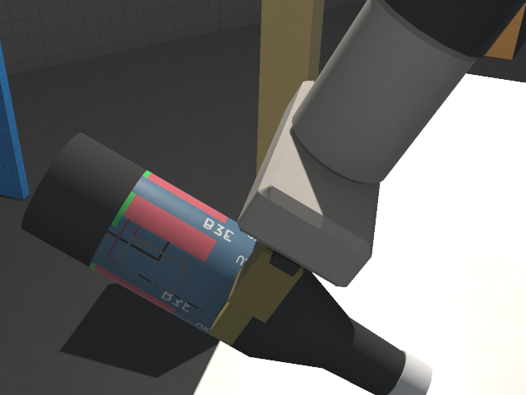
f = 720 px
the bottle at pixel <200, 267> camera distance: 1.2 feet
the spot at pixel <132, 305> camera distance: 5.8 feet
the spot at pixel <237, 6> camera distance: 10.5 feet
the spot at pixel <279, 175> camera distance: 1.0 feet
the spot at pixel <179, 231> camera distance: 1.2 feet
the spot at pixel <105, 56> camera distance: 9.7 feet
